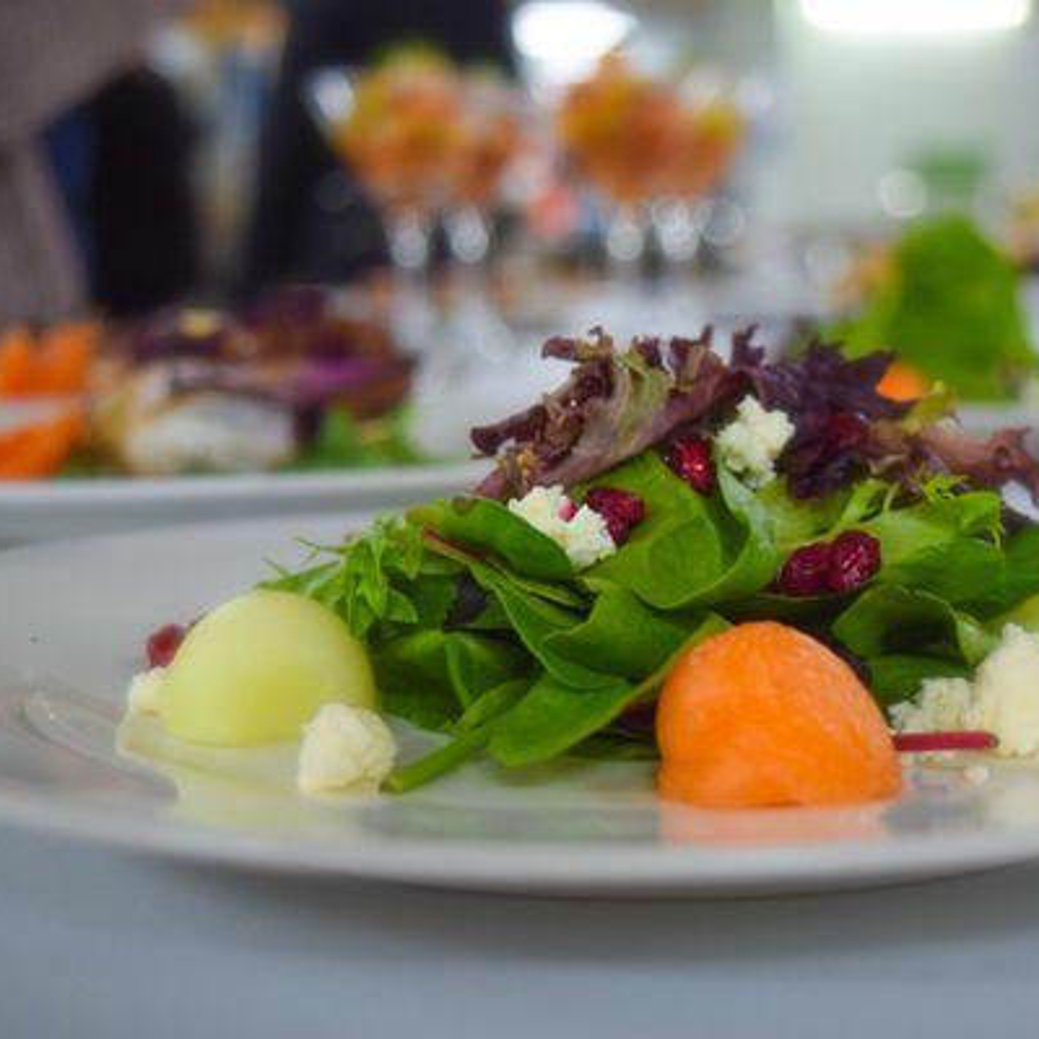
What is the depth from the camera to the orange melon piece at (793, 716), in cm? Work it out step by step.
Opposite edges: (654, 730), (891, 730)
Real size across the view ≈ 2.9 cm
Apparent size = 891 − 654 = 237 px
Focal length ≈ 1500 px
Depth = focal length × real size ÷ apparent size = 1500 × 2.9 ÷ 237 = 18.4 cm
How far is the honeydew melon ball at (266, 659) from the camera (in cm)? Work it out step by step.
Opposite edges: (157, 692), (376, 692)
Real size across the view ≈ 3.0 cm
Apparent size = 376 − 157 = 219 px
Depth = focal length × real size ÷ apparent size = 1500 × 3.0 ÷ 219 = 20.5 cm
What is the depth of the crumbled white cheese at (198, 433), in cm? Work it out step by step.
Opposite edges: (122, 435), (293, 430)
Real size across the view ≈ 4.8 cm
Apparent size = √((293 − 122)² + (435 − 430)²) = 171 px
Depth = focal length × real size ÷ apparent size = 1500 × 4.8 ÷ 171 = 42.1 cm
